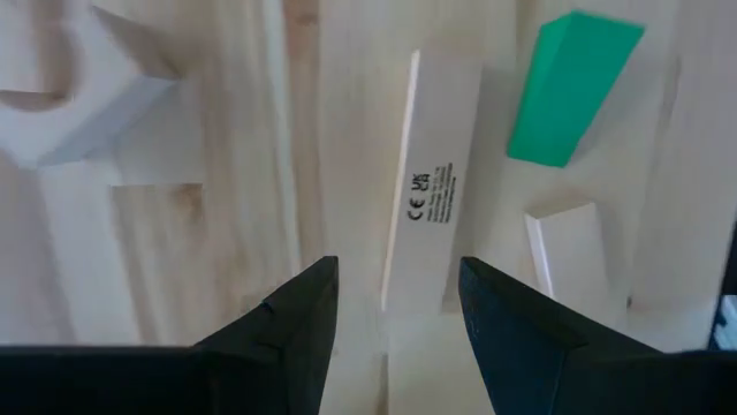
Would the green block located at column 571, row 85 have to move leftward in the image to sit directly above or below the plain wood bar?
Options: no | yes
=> yes
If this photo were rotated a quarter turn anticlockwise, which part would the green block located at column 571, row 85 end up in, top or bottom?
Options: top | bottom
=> top
